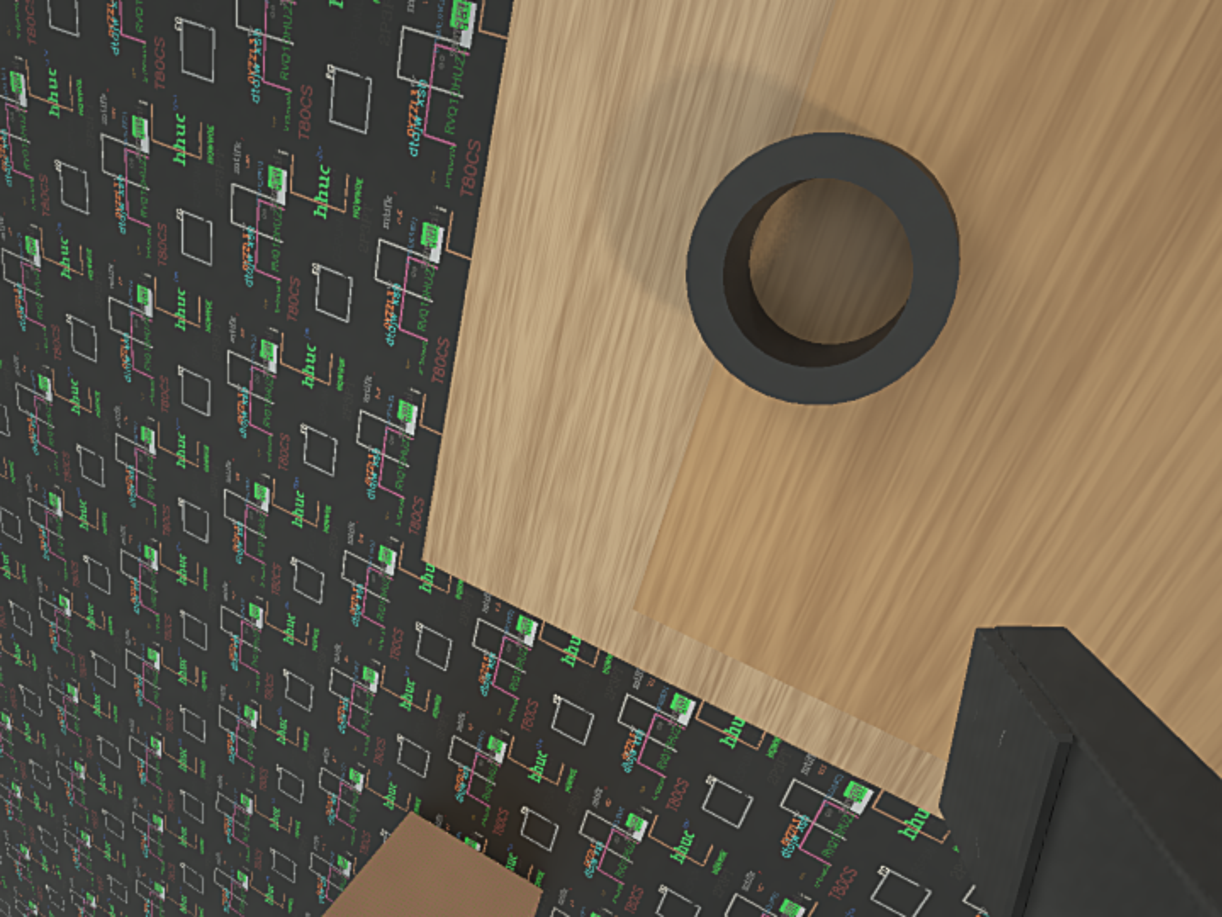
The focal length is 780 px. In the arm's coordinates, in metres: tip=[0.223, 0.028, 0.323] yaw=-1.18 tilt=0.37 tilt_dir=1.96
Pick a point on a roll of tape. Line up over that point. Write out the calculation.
Roll of tape: at (742, 311)
Spot straight below the gripper: (847, 280)
Error right in the picture ≈ -0.040 m
Error up in the picture ≈ -0.013 m
Picture right, in the arm's axes = (cos(yaw), sin(yaw)) = (cos(-1.18), sin(-1.18)) = (0.381, -0.925)
Picture up, in the arm's axes = (-sin(yaw), cos(yaw)) = (0.925, 0.381)
Move = error right × picture right + error up × picture up = -0.040 × (0.381, -0.925) + (-0.013) × (0.925, 0.381) = (-0.027, 0.032) m
Goal = tip + move = (0.223, 0.028) + (-0.027, 0.032) = (0.196, 0.060) m
Distance to move = √((-0.027)² + 0.032²) = 0.042 m
Lined up before the move (within 0.02 m)? 0.042 ≥ 0.02, so no
